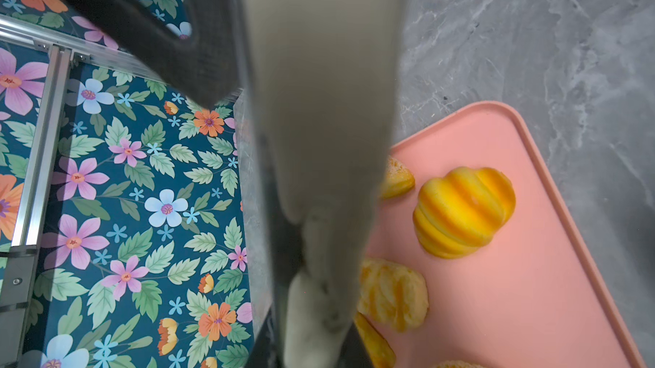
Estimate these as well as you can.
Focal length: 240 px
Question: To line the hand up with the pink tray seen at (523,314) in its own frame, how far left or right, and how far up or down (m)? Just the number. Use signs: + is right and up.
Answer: +0.177, -0.100

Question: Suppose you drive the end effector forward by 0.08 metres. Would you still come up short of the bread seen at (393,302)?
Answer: Yes

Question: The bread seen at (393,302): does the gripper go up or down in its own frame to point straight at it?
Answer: down

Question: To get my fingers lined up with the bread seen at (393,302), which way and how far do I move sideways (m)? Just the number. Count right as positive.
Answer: +0.086

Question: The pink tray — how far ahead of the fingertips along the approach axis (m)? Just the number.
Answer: 0.065

